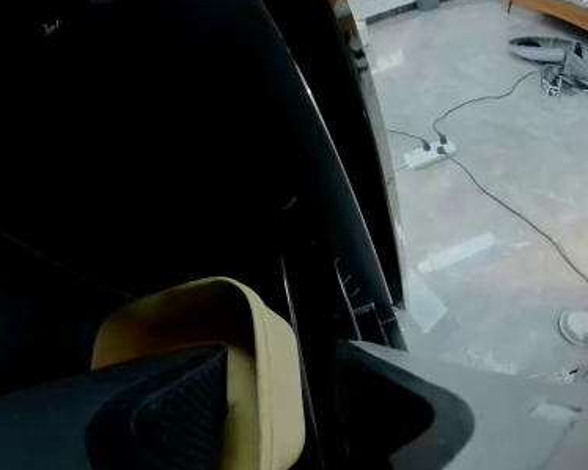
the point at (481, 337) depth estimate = 546 mm
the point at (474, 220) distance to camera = 701 mm
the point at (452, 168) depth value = 822 mm
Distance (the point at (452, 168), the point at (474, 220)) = 244 mm
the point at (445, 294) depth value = 649 mm
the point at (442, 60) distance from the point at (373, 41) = 802 mm
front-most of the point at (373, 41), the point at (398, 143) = The point at (398, 143)
